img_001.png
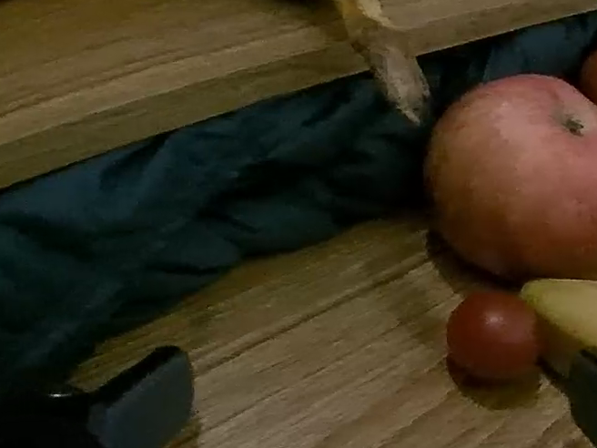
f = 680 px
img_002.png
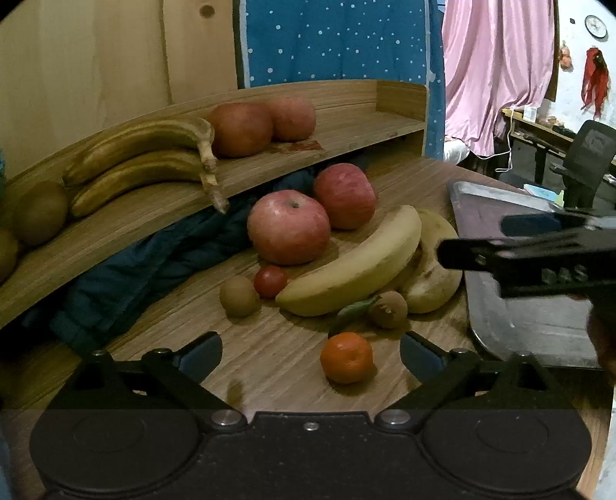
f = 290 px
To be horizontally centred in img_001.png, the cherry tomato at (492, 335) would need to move left.
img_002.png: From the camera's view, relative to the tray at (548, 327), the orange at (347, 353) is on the left.
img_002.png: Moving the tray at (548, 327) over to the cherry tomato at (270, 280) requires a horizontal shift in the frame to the left.
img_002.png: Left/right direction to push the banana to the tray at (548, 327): right.
